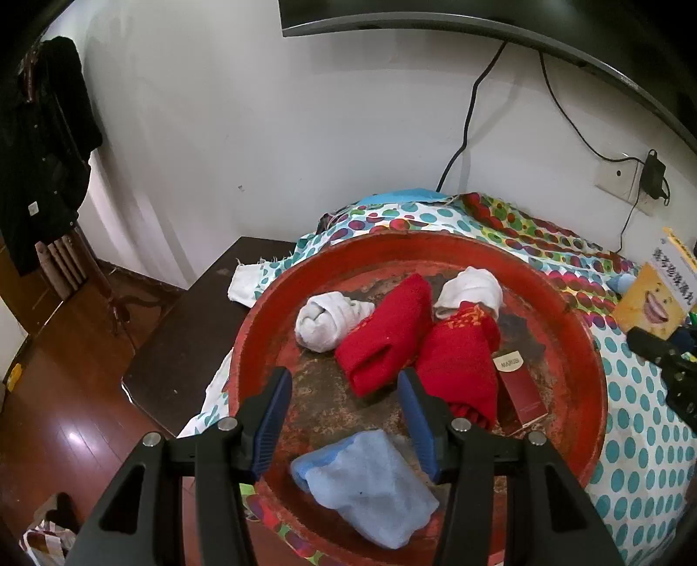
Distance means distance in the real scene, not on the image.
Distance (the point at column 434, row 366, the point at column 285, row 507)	12.4 cm
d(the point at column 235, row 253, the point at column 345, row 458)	59.3 cm
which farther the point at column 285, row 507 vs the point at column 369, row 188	the point at column 369, row 188
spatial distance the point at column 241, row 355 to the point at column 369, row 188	39.8 cm
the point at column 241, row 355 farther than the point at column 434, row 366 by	3.6 cm
